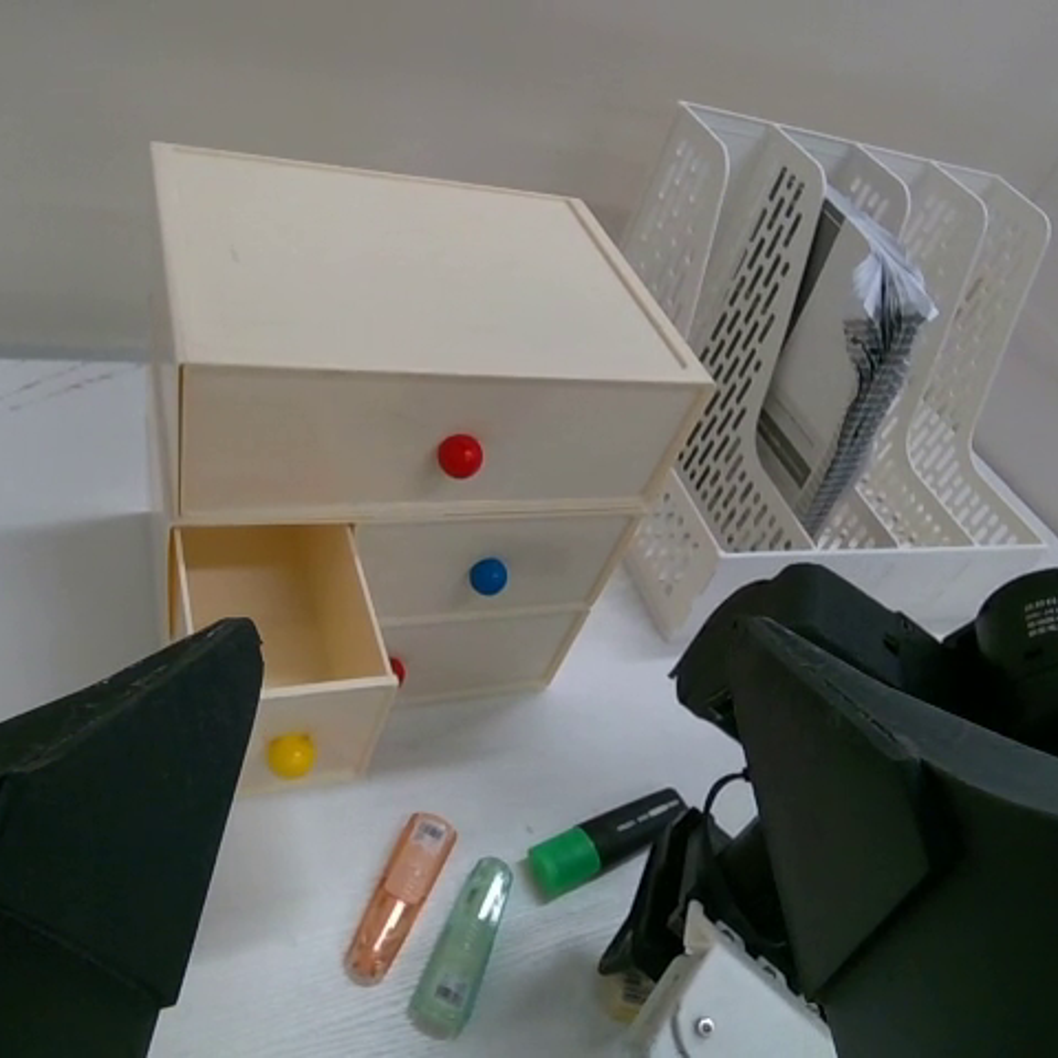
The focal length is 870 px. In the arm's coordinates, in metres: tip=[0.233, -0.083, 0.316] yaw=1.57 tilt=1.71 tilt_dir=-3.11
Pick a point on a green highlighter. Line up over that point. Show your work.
Green highlighter: at (444, 997)
Spot straight below the gripper: below the image
Error right in the image ≈ 0.058 m
Error up in the image ≈ 0.046 m
Image right, in the arm's axes = (cos(yaw), sin(yaw)) = (cos(1.57), sin(1.57)) = (0.001, 1.000)
Image up, in the arm's axes = (-sin(yaw), cos(yaw)) = (-1.000, 0.001)
Move = error right × image right + error up × image up = 0.058 × (0.001, 1.000) + 0.046 × (-1.000, 0.001) = (-0.046, 0.058) m
Target = tip + move = (0.233, -0.083) + (-0.046, 0.058) = (0.187, -0.025) m
Length of the move = √((-0.046)² + 0.058²) = 0.074 m
Already lined up (within 0.02 m)? 0.074 ≥ 0.02, so no
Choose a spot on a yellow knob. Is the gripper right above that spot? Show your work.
Yellow knob: at (292, 750)
Spot straight below the gripper: below the image
Error right in the image ≈ -0.031 m
Error up in the image ≈ 0.091 m
Image right, in the arm's axes = (cos(yaw), sin(yaw)) = (cos(1.57), sin(1.57)) = (0.001, 1.000)
Image up, in the arm's axes = (-sin(yaw), cos(yaw)) = (-1.000, 0.001)
Move = error right × image right + error up × image up = -0.031 × (0.001, 1.000) + 0.091 × (-1.000, 0.001) = (-0.091, -0.031) m
Target = tip + move = (0.233, -0.083) + (-0.091, -0.031) = (0.142, -0.114) m
Length of the move = √((-0.091)² + (-0.031)²) = 0.096 m
Lined up (within 0.02 m)? 0.096 ≥ 0.02, so no
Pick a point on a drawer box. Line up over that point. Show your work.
Drawer box: at (556, 560)
Spot straight below the gripper: below the image
Error right in the image ≈ 0.081 m
Error up in the image ≈ 0.225 m
Image right, in the arm's axes = (cos(yaw), sin(yaw)) = (cos(1.57), sin(1.57)) = (0.001, 1.000)
Image up, in the arm's axes = (-sin(yaw), cos(yaw)) = (-1.000, 0.001)
Move = error right × image right + error up × image up = 0.081 × (0.001, 1.000) + 0.225 × (-1.000, 0.001) = (-0.225, 0.081) m
Target = tip + move = (0.233, -0.083) + (-0.225, 0.081) = (0.008, -0.002) m
Length of the move = √((-0.225)² + 0.081²) = 0.239 m
Already lined up (within 0.02 m)? 0.239 ≥ 0.02, so no
